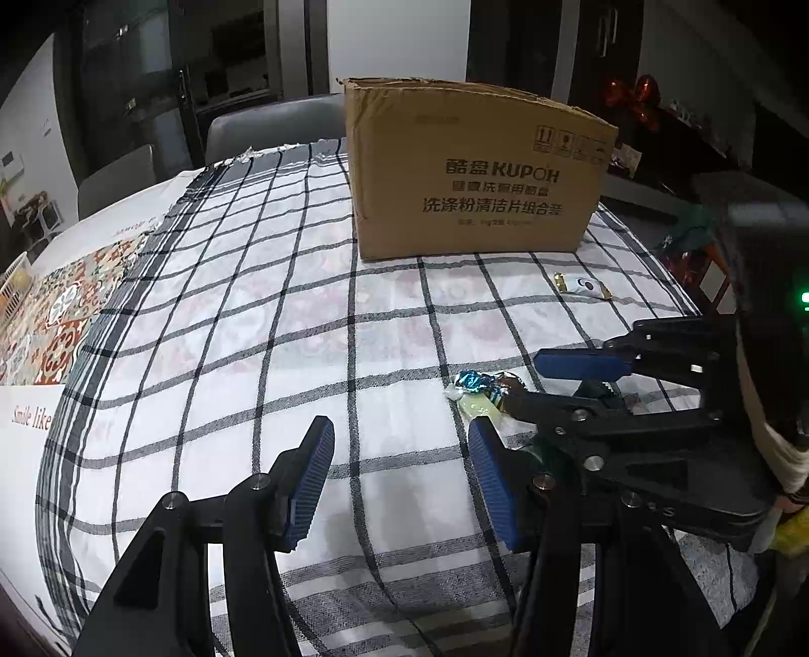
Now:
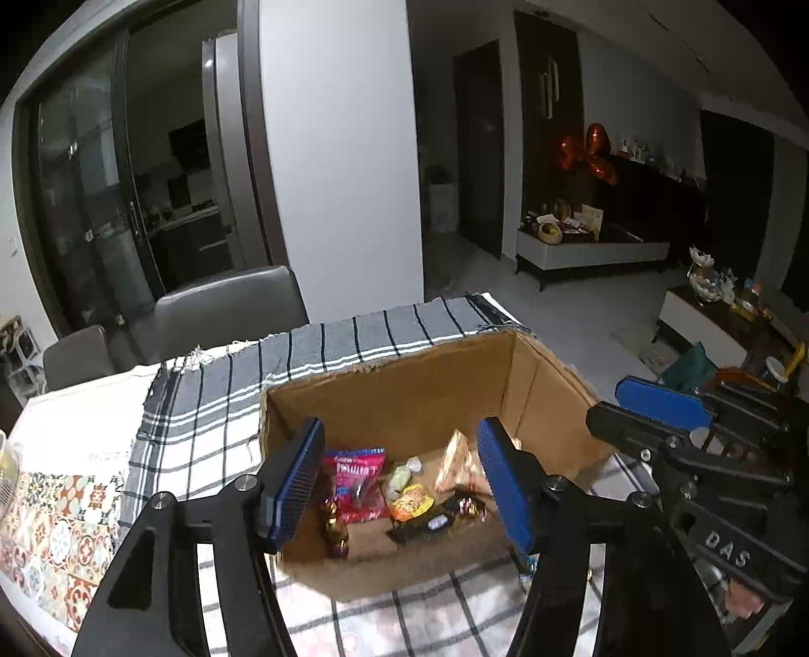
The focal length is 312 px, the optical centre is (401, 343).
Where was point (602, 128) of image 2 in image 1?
[654, 81]
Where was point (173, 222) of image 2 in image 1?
[210, 106]
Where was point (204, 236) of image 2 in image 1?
hidden
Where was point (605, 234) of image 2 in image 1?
[640, 175]
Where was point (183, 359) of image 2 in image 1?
[232, 159]
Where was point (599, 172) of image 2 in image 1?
[644, 117]
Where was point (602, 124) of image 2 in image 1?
[655, 78]
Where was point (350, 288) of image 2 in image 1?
hidden
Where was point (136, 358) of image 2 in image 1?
hidden
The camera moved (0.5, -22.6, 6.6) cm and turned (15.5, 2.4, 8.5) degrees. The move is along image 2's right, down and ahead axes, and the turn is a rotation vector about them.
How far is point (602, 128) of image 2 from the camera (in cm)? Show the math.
In image 1: (654, 81)
Lens distortion: too large to triangulate
Estimated depth ~ 171.2 cm
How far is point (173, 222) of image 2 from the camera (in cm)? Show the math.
In image 1: (210, 106)
Lens distortion: too large to triangulate
Estimated depth ~ 242.5 cm
